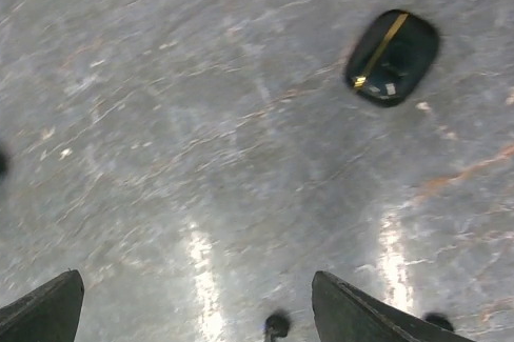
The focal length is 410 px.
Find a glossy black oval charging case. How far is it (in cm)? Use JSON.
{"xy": [394, 54], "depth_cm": 23.8}
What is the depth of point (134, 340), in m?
0.34
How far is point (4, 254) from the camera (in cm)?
37.5
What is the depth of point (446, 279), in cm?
26.1
